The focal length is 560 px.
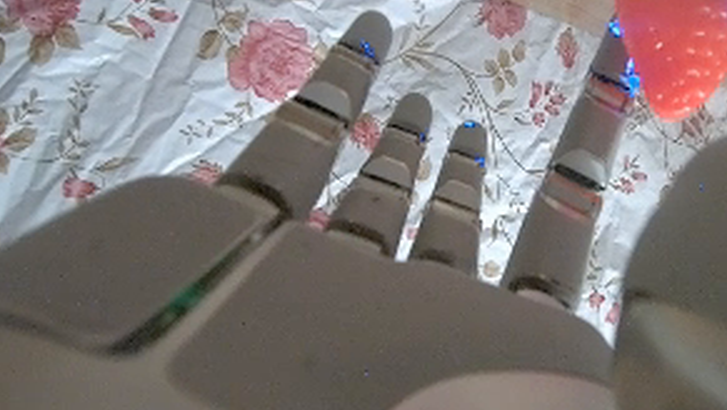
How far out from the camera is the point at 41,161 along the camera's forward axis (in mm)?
582

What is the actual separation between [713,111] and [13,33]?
820 millimetres

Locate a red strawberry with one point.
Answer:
[685, 33]

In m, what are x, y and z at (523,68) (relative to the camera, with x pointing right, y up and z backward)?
(0.196, 0.153, -0.648)

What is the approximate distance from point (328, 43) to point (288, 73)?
50 millimetres

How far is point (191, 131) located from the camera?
59.8 cm

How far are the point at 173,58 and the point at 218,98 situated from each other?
52mm

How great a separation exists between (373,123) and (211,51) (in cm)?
17.2

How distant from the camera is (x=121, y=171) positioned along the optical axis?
0.594 meters

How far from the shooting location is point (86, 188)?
0.590 m

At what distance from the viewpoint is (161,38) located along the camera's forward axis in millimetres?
580

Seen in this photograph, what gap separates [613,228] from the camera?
2.249 feet

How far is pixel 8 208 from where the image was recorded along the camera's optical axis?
58.5 centimetres

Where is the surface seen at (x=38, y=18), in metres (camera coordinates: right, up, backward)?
(-0.274, 0.156, -0.560)

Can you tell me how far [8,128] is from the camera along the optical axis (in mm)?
573
